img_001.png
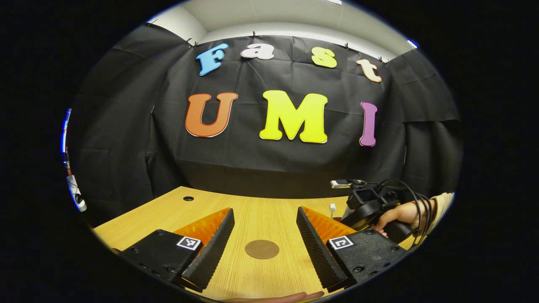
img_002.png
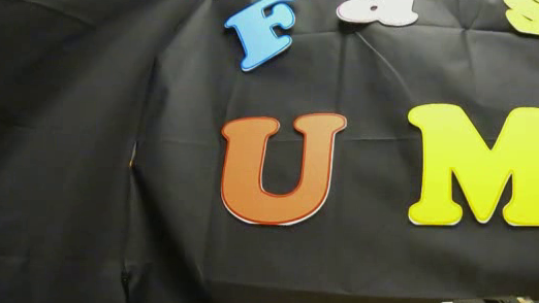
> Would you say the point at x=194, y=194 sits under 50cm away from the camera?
no
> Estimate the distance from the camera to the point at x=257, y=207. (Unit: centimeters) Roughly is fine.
69
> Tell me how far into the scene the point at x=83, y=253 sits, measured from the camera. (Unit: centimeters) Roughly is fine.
55
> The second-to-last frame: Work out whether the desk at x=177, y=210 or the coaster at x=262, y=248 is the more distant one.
desk
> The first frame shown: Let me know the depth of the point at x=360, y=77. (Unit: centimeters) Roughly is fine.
63
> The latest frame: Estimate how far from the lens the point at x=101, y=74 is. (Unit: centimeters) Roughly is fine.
66
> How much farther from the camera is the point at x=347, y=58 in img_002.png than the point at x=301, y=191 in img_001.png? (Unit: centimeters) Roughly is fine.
13
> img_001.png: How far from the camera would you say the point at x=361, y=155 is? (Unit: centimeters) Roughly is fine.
66
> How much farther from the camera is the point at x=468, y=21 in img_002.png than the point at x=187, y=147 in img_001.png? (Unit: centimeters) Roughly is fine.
12
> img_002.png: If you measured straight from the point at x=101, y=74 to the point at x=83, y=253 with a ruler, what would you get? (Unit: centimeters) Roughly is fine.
42
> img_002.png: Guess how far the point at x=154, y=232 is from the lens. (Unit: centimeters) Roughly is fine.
68
